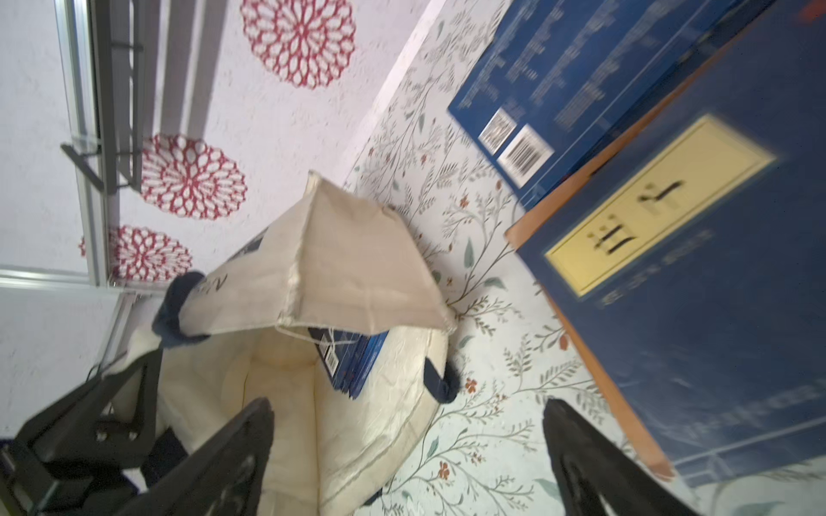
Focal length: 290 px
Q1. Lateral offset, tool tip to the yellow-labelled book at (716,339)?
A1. Around 12.3 centimetres right.

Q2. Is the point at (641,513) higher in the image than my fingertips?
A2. No.

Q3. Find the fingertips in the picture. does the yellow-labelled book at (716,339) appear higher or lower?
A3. The yellow-labelled book at (716,339) is higher in the picture.

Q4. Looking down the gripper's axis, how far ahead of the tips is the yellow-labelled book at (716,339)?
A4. 2.8 centimetres in the pointing direction.

